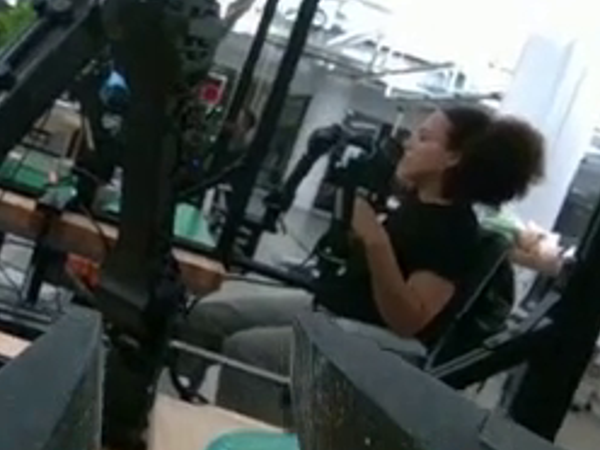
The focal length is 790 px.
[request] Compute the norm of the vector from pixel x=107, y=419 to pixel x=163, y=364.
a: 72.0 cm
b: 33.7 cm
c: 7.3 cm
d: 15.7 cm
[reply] c
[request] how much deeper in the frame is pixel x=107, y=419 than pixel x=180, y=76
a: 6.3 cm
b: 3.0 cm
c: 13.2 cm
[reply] c
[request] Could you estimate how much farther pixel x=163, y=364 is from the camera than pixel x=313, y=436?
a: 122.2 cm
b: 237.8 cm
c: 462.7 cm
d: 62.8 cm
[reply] d
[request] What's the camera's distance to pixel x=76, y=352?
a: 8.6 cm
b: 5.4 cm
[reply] a
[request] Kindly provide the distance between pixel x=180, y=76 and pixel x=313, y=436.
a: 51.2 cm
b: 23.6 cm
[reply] a
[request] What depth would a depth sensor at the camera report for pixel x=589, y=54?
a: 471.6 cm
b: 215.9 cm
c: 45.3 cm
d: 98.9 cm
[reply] a
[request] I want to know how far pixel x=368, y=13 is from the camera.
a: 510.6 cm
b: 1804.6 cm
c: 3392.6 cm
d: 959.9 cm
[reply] a
